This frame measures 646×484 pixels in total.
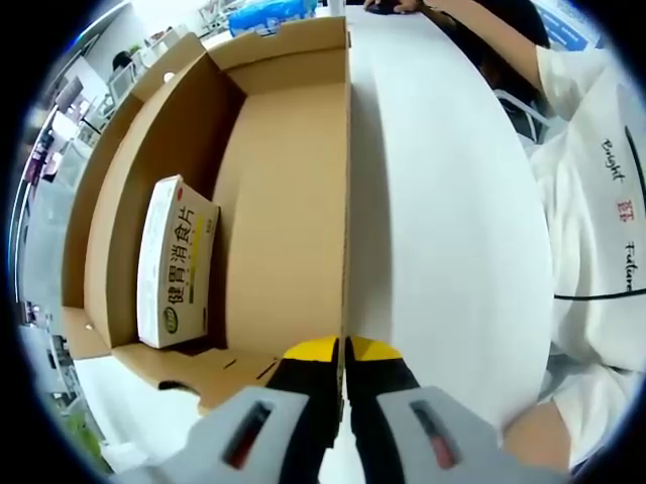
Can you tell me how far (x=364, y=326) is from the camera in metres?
0.149

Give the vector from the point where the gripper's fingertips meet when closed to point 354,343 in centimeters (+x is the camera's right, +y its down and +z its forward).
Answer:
(1.0, -0.5, -3.2)

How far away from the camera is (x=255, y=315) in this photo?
151 mm

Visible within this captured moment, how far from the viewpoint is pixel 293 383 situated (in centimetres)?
6.4

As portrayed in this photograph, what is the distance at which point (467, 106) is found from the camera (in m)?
0.184

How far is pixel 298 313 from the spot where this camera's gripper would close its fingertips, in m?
0.037

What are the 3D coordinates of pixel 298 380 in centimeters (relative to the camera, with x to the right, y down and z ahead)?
(-1.5, 5.0, 6.6)

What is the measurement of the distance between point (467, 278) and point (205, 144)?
27.6 cm

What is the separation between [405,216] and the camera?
16.3 cm

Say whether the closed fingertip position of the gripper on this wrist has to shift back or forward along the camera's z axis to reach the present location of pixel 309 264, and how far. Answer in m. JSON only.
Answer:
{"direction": "forward", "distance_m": 0.031}

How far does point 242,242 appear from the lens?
0.536ft

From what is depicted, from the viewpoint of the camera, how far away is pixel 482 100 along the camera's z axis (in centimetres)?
18.6

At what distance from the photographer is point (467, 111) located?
183mm

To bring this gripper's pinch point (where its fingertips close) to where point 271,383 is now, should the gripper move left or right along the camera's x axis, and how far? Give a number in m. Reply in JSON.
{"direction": "left", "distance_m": 0.022}

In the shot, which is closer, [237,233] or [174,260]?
[174,260]

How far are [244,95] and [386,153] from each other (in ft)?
0.641

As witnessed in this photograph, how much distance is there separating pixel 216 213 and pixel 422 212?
0.177m

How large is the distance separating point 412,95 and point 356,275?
21.1cm

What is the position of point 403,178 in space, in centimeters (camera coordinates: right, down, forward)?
(5.5, -5.6, 17.0)

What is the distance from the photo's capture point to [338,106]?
185 millimetres

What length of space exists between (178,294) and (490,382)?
0.876 ft

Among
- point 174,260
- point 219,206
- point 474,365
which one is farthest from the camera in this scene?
point 219,206

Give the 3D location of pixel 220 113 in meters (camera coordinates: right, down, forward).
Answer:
(-0.133, -0.149, 0.179)

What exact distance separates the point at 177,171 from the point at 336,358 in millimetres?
189

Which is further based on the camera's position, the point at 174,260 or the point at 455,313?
the point at 455,313

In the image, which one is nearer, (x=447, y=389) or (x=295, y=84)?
(x=447, y=389)

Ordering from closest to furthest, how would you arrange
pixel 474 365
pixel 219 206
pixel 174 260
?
pixel 174 260
pixel 474 365
pixel 219 206
